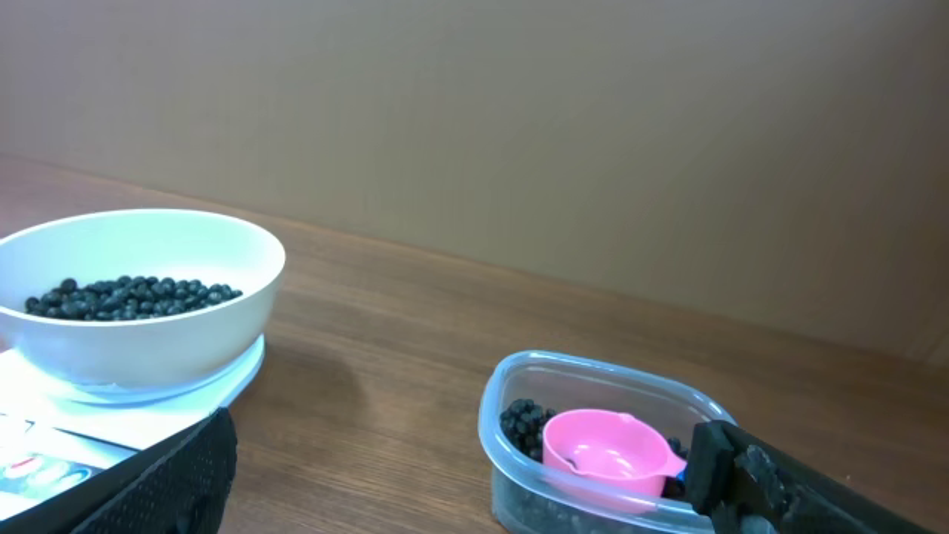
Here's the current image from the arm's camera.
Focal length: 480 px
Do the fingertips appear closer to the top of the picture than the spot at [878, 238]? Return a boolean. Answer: False.
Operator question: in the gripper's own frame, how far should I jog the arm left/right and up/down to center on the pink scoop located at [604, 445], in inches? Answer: Move 3.4 in right and 6.4 in down.
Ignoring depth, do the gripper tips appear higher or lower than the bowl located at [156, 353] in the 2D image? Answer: In the 2D image, the gripper tips appear lower than the bowl located at [156, 353].
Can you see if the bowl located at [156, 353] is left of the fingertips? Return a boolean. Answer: True
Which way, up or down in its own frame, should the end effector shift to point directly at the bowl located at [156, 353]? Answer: Go down.
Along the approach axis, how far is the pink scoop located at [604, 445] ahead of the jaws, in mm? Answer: 163 mm or so.
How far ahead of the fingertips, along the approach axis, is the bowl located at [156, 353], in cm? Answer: It's 14.5 cm.
